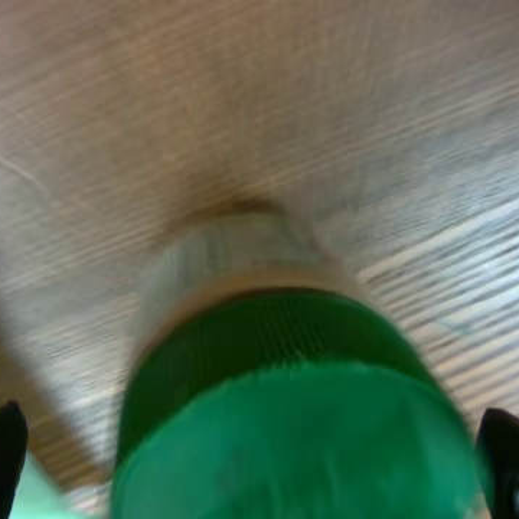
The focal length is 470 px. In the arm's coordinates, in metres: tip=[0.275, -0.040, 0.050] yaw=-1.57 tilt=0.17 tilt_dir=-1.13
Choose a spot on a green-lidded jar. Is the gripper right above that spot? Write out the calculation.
Green-lidded jar: at (291, 420)
Where the gripper would land: (221, 295)
Error right in the image ≈ 0.004 m
Error up in the image ≈ 0.018 m, ignoring height (the point only appears below the landing spot because of the viewpoint)
Image right, in the arm's axes = (cos(yaw), sin(yaw)) = (cos(-1.57), sin(-1.57)) = (0.001, -1.000)
Image up, in the arm's axes = (-sin(yaw), cos(yaw)) = (1.000, 0.001)
Move = error right × image right + error up × image up = 0.004 × (0.001, -1.000) + 0.018 × (1.000, 0.001) = (0.018, -0.004) m
Goal = tip + move = (0.275, -0.040) + (0.018, -0.004) = (0.293, -0.044) m
Length of the move = √(0.018² + (-0.004)²) = 0.018 m
Lined up (within 0.02 m)? 0.018 < 0.02, so yes
